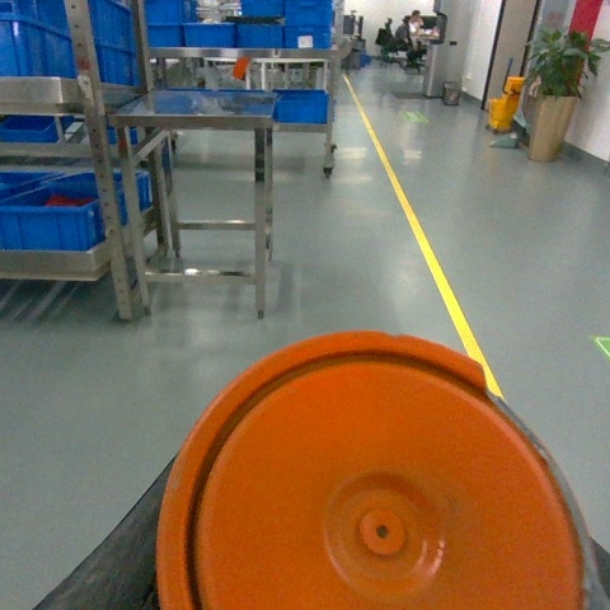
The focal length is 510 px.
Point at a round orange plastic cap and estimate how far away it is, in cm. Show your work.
Pixel: (356, 475)
Edge pixels: (173, 470), (549, 470)
Apparent size = 549 − 173 = 376 px
Actual size ≈ 5.1 cm
Distance from the camera = focal length × actual size / apparent size = 510 × 5.1 / 376 = 6.9 cm
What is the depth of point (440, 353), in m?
0.071
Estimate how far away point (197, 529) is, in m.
0.068
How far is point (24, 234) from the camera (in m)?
1.749
